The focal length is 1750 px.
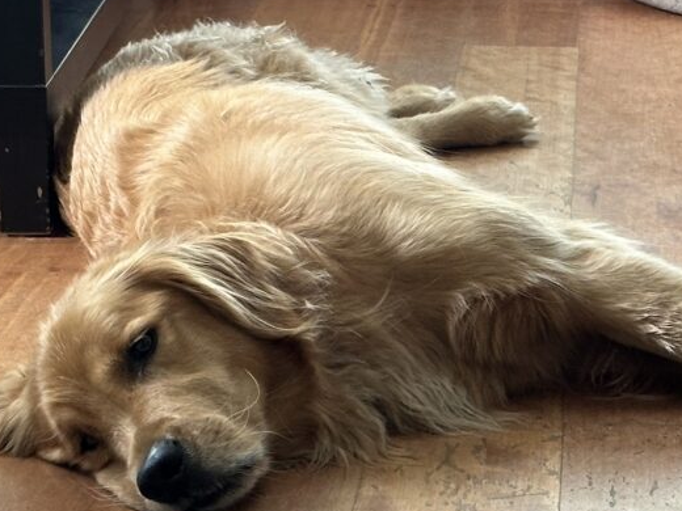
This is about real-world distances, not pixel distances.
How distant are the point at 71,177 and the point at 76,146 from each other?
41 mm

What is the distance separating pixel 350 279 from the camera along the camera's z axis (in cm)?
173

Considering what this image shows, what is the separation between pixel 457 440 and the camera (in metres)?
1.75

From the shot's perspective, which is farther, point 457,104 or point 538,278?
point 457,104

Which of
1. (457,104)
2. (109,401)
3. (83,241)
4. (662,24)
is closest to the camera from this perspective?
(109,401)

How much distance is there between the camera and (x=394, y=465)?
1711 millimetres

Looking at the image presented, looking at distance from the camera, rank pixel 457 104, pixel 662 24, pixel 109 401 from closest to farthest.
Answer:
1. pixel 109 401
2. pixel 457 104
3. pixel 662 24

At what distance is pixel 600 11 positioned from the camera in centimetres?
338

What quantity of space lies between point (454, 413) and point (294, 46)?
2.90ft

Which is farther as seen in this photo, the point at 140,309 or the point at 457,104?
the point at 457,104

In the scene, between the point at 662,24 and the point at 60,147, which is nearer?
the point at 60,147

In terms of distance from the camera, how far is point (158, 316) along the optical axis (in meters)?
1.60

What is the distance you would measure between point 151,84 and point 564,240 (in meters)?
0.64

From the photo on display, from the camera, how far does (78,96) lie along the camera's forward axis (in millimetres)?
2391

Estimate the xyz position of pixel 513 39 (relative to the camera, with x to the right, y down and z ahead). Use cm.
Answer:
(32, -40, 321)

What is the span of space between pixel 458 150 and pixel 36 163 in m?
0.65

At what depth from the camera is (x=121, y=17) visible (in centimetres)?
284

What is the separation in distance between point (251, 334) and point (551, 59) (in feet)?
5.08

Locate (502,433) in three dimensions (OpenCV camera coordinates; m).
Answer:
(0.16, 0.18, 1.76)

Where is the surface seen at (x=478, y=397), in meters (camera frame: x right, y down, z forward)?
(0.14, 0.15, 1.80)

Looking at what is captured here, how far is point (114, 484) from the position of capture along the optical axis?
165cm

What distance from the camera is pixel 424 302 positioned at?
5.78 ft

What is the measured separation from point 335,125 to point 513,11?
1483 millimetres
